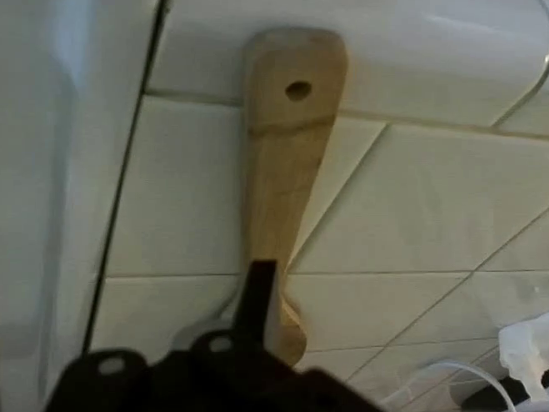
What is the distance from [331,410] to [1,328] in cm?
25.9

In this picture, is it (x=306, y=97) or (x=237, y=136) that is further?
(x=237, y=136)

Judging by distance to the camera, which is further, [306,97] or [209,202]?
[209,202]

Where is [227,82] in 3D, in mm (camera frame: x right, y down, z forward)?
(-13, -35, 175)

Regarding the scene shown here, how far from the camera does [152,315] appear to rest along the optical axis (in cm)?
30.9

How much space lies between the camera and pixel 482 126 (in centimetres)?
21.1

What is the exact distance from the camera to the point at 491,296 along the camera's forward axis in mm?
366

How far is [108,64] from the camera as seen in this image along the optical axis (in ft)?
0.540

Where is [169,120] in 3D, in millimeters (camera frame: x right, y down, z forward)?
(-31, -26, 186)

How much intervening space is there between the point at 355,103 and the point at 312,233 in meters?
0.083

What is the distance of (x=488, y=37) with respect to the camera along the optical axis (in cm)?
17.9

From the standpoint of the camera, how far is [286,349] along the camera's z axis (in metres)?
0.340

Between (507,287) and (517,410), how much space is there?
212mm

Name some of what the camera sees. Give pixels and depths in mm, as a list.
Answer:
- stove [21, 191]: 214 mm
- wooden spoon [280, 183]: 204 mm
- tiled counter [445, 199]: 254 mm

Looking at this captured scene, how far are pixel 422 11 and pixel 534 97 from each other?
57 millimetres

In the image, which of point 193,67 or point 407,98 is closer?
point 193,67

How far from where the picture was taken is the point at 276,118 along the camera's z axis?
175 mm

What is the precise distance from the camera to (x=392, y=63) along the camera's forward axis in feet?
0.580
